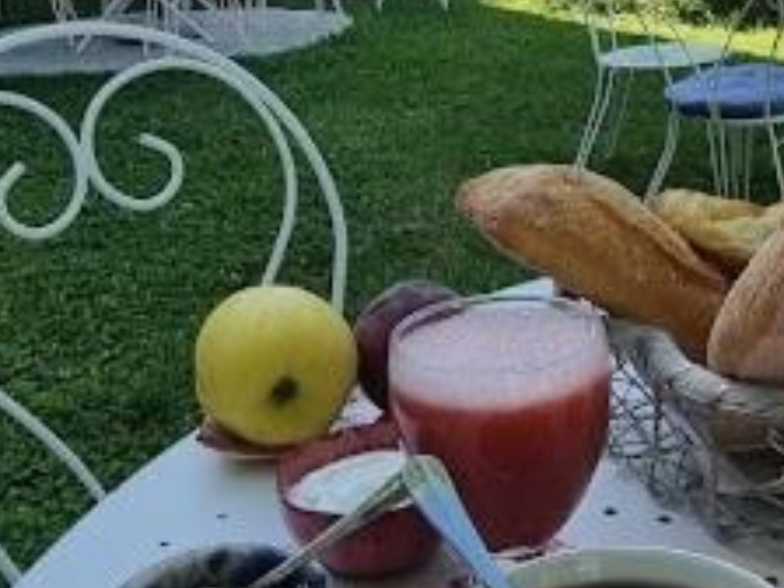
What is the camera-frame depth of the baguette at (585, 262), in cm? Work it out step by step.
Edges: (464, 183), (714, 325)
True span parallel to the image plane ≈ 19.0 cm
Span in the image = √((714 − 464)² + (325 − 183)²) = 288 px
Focal length ≈ 1330 px
Distance from the camera = focal length × true span / span in the image = 1330 × 19.0 / 288 = 87.7 cm
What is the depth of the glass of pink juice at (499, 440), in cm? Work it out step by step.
Edges: (499, 296), (499, 555)
True span parallel to the image plane ≈ 14.5 cm
Span in the image = 555 − 296 = 259 px
Distance from the camera = focal length × true span / span in the image = 1330 × 14.5 / 259 = 74.5 cm
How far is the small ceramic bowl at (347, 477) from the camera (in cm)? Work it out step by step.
Edges: (333, 433), (383, 583)
True span parallel to the image plane ≈ 9.6 cm
Span in the image = √((383 − 333)² + (583 − 433)²) = 158 px
Distance from the camera = focal length × true span / span in the image = 1330 × 9.6 / 158 = 80.8 cm
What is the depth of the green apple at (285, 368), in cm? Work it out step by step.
Edges: (274, 284), (274, 453)
True span parallel to the image plane ≈ 12.1 cm
Span in the image = 453 − 284 = 169 px
Distance from the camera = focal length × true span / span in the image = 1330 × 12.1 / 169 = 95.2 cm
